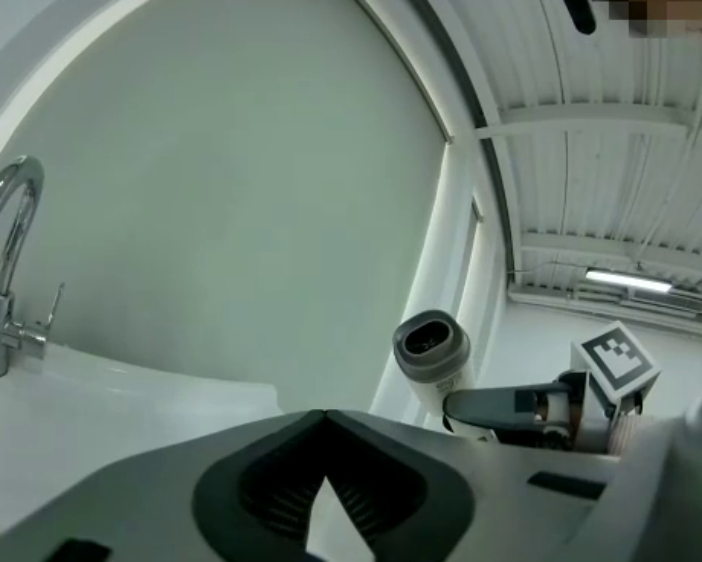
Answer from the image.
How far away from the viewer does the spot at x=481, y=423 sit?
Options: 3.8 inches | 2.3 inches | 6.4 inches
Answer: 6.4 inches
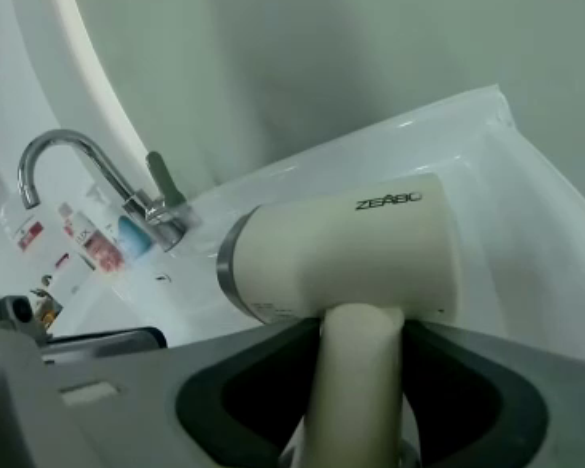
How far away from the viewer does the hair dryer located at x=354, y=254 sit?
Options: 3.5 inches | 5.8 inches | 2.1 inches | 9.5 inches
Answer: 3.5 inches
